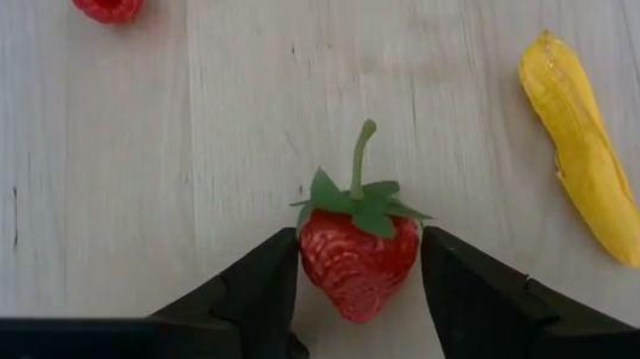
is there a strawberry here
Answer yes or no.
yes

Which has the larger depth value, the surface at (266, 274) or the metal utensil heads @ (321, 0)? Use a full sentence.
No metal utensil heads in view, so I can't say.

